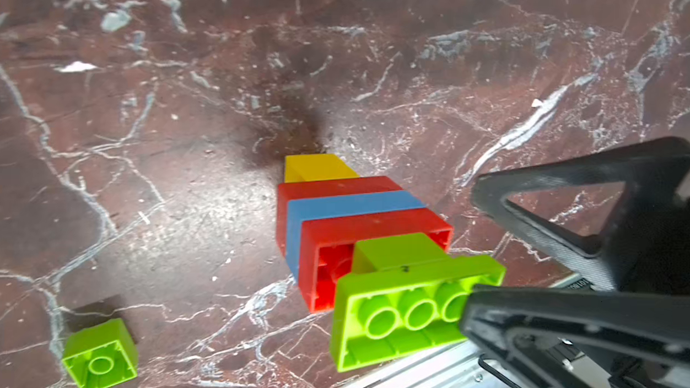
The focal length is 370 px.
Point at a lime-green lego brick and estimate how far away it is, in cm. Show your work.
Pixel: (101, 349)
Edges: (89, 328), (111, 386)
Apparent size = √((111 - 89)² + (386 - 328)²) = 62 px
True size ≈ 3.7 cm
Distance = focal length · true size / apparent size = 370 · 3.7 / 62 = 22.1 cm
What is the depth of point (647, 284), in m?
0.160
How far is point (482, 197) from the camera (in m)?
0.175
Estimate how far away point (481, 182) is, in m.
0.173
